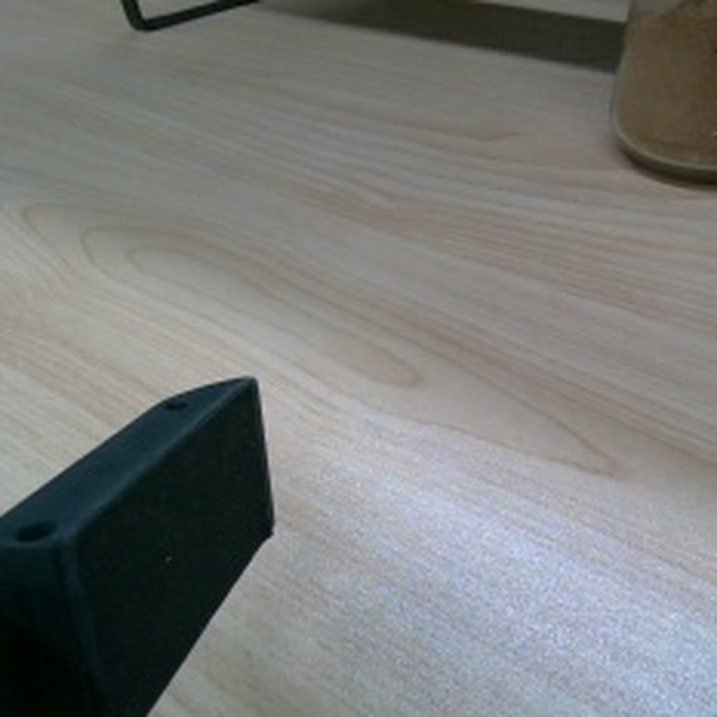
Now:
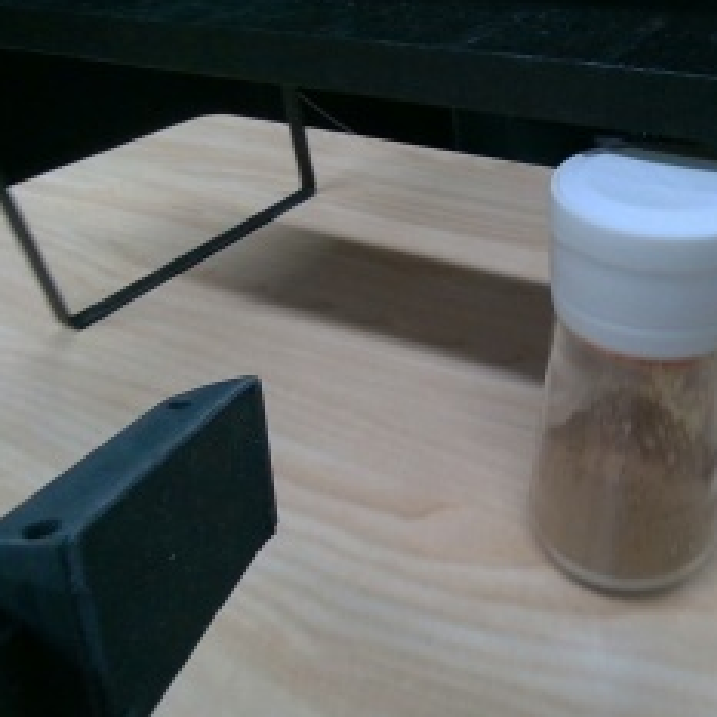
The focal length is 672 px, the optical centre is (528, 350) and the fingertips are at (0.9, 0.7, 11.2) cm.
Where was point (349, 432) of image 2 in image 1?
[421, 93]
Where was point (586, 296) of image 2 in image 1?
out of view
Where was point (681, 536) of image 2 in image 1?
out of view
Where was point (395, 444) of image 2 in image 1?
[468, 102]
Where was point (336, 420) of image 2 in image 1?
[408, 86]
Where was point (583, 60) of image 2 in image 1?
out of view
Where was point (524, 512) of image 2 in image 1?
[603, 137]
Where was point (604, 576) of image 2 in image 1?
[685, 157]
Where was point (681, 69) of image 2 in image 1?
out of view
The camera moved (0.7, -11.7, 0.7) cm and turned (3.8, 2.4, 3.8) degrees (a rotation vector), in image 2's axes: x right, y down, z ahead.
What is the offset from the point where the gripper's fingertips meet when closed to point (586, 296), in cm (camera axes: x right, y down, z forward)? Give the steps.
Same point in image 1: out of view, so can't triangulate
Depth by eye ~ 20.4 cm
Right of the camera = (x - centre x) * depth / focal length = (586 - 528) * 20.4 / 672 = 1.8 cm
Down from the camera = (y - centre y) * depth / focal length = (296 - 350) * 20.4 / 672 = -1.6 cm
Offset = (right, down, depth) - fingertips = (1.8, -1.6, 20.4) - (0.9, 0.7, 11.2) = (0.9, -2.3, 9.2) cm
Between the fingers? no
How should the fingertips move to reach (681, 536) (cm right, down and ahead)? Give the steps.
Same point in image 1: out of view, so can't triangulate
Depth by eye ~ 25.3 cm
Right of the camera = (x - centre x) * depth / focal length = (681 - 528) * 25.3 / 672 = 5.8 cm
Down from the camera = (y - centre y) * depth / focal length = (536 - 350) * 25.3 / 672 = 7.0 cm
Offset = (right, down, depth) - fingertips = (5.8, 7.0, 25.3) - (0.9, 0.7, 11.2) = (4.9, 6.3, 14.1) cm
Between the fingers? no
